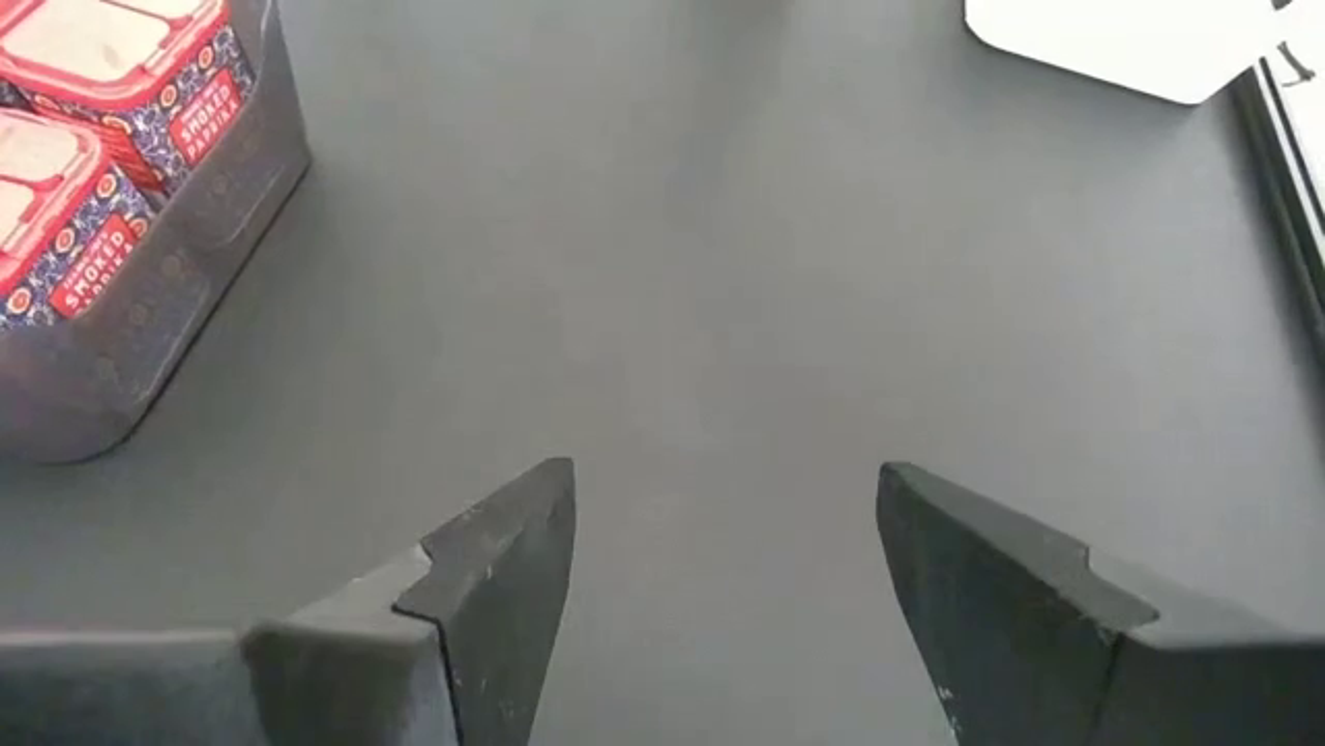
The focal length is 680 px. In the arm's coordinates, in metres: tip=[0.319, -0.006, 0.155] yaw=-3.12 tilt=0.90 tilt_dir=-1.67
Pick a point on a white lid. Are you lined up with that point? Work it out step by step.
White lid: pixel (85, 38)
Where the gripper would land, going straight down: (629, 646)
Error right in the image ≈ -0.195 m
Error up in the image ≈ 0.169 m
Image right, in the arm's axes = (cos(yaw), sin(yaw)) = (cos(-3.12), sin(-3.12)) = (-1.000, -0.022)
Image up, in the arm's axes = (-sin(yaw), cos(yaw)) = (0.022, -1.000)
Move = error right × image right + error up × image up = -0.195 × (-1.000, -0.022) + 0.169 × (0.022, -1.000) = (0.199, -0.165) m
Goal = tip + move = (0.319, -0.006) + (0.199, -0.165) = (0.518, -0.171) m
Distance to move = √(0.199² + (-0.165)²) = 0.259 m
Lined up (within 0.02 m)? 0.259 ≥ 0.02, so no
